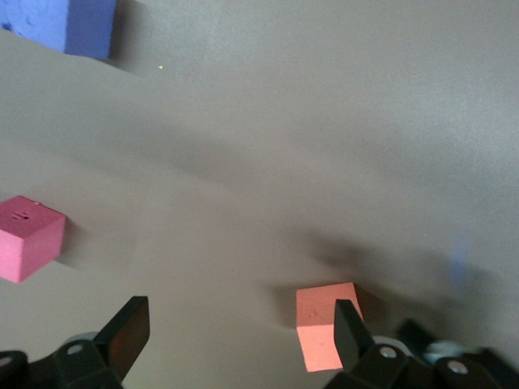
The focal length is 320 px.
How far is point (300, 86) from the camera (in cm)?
28.1
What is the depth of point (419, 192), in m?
0.300
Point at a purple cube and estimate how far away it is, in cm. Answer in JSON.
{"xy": [73, 25], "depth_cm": 23.9}
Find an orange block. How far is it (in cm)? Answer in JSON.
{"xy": [324, 332], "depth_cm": 29.1}
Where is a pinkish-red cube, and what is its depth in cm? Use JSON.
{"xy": [28, 236], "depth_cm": 31.4}
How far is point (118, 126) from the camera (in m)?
0.315
